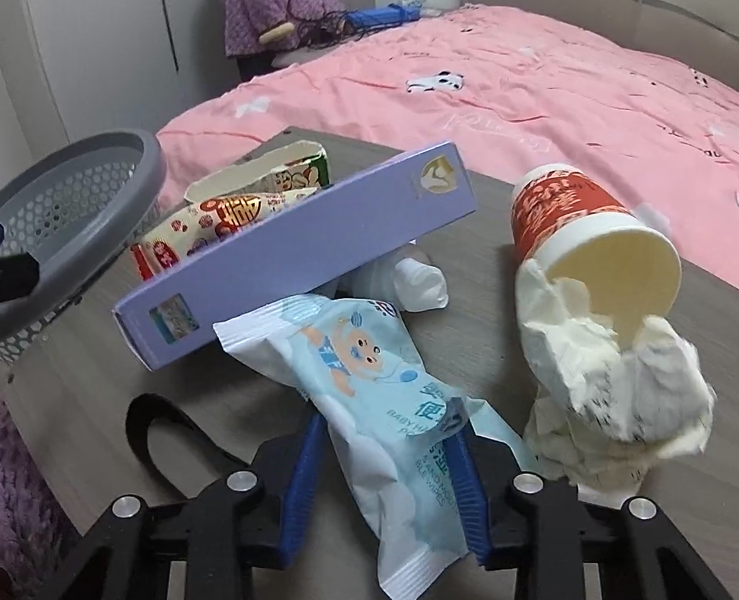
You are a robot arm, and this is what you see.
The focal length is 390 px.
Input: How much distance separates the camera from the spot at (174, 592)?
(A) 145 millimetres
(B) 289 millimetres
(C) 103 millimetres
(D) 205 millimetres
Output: C
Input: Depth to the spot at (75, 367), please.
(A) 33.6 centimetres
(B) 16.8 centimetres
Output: B
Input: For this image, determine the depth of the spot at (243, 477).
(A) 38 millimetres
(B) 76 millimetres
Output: B
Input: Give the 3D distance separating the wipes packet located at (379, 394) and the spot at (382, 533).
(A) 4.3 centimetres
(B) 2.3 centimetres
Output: A
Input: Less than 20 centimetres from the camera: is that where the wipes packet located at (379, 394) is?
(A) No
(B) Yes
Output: B
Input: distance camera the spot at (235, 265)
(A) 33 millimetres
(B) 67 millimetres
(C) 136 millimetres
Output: C
